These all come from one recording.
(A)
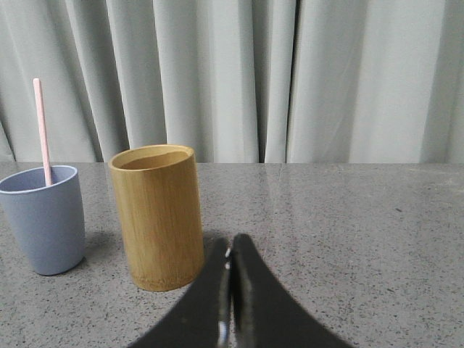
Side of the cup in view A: left.
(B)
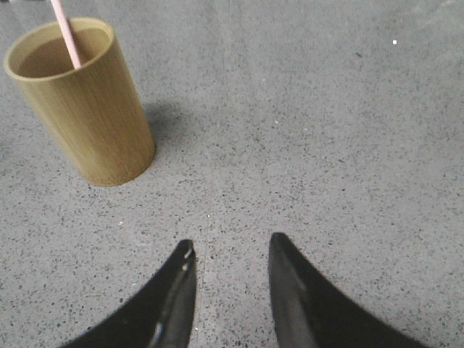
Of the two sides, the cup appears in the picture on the left.
